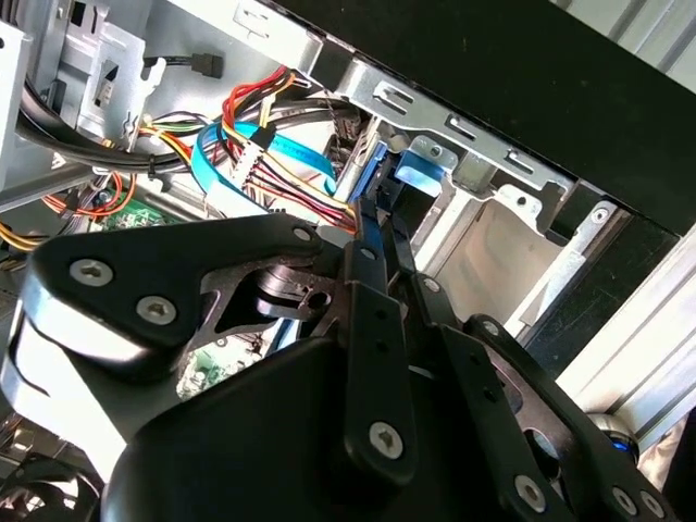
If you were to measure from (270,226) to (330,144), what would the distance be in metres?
0.189

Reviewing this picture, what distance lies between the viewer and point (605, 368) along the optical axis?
362mm

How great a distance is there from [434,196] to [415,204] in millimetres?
11

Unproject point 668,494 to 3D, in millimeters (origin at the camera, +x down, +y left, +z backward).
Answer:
(340, -464, -615)

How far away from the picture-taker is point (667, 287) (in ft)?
1.088

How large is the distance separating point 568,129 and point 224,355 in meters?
0.304

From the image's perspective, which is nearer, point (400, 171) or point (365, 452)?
point (365, 452)

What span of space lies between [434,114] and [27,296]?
0.370 feet

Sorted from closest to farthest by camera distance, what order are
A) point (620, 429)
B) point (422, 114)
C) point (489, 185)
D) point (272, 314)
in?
point (272, 314) < point (422, 114) < point (489, 185) < point (620, 429)

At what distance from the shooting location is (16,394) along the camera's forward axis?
0.262ft

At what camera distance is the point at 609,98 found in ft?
0.405

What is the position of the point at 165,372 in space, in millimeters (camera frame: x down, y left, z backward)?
(19, 30, -70)

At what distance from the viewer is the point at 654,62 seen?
0.273 meters

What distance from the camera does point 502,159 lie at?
0.448ft

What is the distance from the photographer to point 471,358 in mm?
95

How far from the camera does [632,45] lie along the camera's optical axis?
270 mm

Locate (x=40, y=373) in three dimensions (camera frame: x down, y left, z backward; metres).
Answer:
(0.020, 0.053, -0.073)

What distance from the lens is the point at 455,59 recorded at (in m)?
0.121

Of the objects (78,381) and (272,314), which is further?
(272,314)

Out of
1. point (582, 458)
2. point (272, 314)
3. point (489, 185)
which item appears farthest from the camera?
point (489, 185)

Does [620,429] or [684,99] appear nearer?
[684,99]

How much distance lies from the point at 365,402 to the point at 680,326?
38.3 cm

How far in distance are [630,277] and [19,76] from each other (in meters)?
0.215
